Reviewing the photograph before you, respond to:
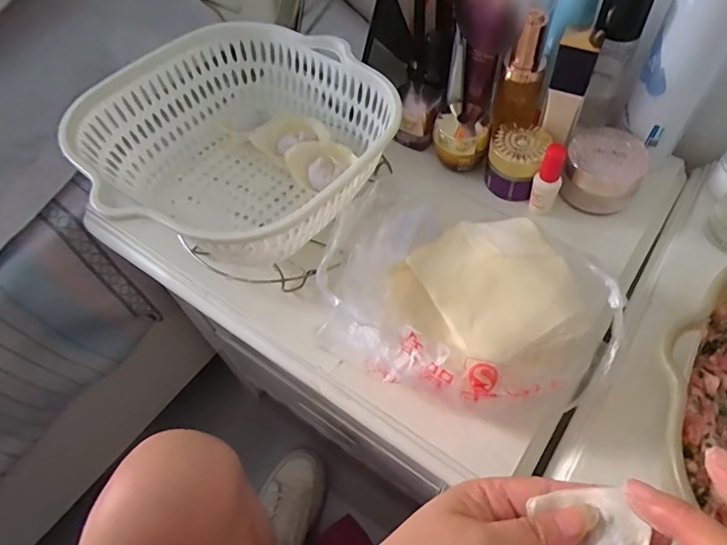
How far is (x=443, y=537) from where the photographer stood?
0.201 meters

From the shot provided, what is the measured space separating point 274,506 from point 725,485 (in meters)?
0.679

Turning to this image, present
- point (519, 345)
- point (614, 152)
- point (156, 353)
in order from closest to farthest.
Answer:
point (519, 345), point (614, 152), point (156, 353)

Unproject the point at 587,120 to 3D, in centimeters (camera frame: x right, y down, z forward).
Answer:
(20.8, -13.9, 43.2)

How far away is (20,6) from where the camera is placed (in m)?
0.504

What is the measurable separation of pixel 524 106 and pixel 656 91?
4.37 inches

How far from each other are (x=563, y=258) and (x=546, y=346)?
0.067 meters

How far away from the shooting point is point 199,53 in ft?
1.469

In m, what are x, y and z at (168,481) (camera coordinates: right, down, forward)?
(-0.135, 0.147, 0.350)

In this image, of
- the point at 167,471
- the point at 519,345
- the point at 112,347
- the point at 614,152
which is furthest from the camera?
the point at 112,347

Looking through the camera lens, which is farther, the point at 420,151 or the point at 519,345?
the point at 420,151

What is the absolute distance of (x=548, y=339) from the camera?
308 millimetres

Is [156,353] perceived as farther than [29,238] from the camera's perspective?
Yes

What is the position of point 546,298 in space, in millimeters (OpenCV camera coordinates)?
(125, 18, 315)

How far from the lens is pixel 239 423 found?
0.864 m

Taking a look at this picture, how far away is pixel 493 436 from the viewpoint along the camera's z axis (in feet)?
1.059

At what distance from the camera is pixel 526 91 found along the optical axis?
0.438 meters

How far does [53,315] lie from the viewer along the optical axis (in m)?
0.532

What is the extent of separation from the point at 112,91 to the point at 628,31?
0.408 m

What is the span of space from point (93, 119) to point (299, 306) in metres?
0.209

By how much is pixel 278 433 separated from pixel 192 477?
1.827 ft

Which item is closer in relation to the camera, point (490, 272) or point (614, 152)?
point (490, 272)

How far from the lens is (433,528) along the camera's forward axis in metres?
0.208
